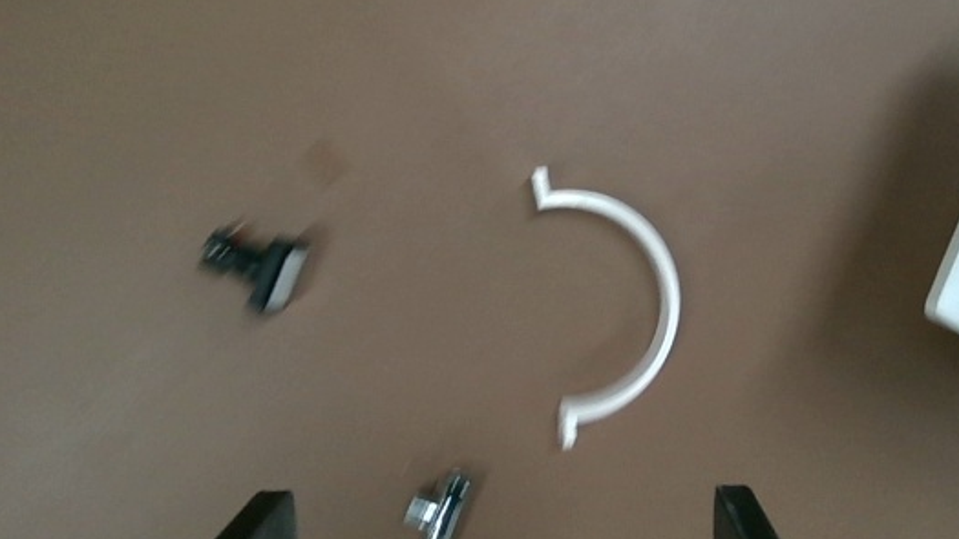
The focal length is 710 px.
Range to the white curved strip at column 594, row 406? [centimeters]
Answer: About 50.3 cm from the camera.
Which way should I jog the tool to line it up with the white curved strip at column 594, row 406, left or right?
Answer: Right, as far as I can tell.
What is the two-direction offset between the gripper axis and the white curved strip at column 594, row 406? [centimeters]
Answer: Shift 3.9 cm to the right and 8.8 cm down.
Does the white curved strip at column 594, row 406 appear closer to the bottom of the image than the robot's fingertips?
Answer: No.
